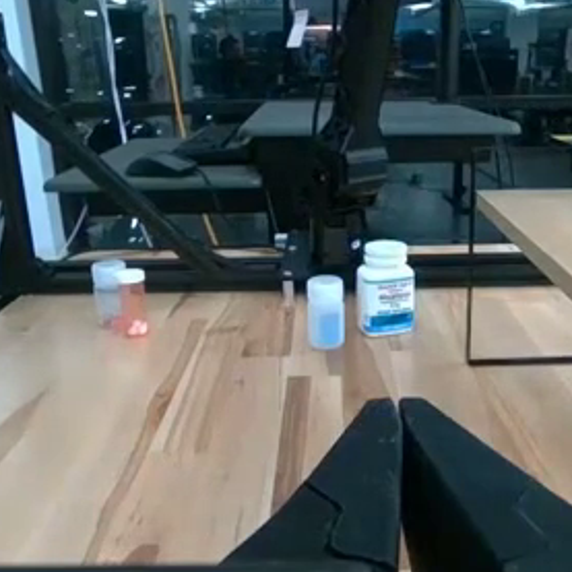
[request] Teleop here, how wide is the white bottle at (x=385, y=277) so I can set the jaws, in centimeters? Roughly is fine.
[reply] It measures about 5 centimeters.
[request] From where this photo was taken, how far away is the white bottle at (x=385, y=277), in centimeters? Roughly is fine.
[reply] The white bottle at (x=385, y=277) sits about 60 centimeters away.
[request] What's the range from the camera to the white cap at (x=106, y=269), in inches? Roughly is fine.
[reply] I'd estimate 25 inches.
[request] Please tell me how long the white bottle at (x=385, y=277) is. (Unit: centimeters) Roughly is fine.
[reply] 9 centimeters end to end.
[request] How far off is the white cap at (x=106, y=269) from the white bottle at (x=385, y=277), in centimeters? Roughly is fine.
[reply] I'd say 26 centimeters.
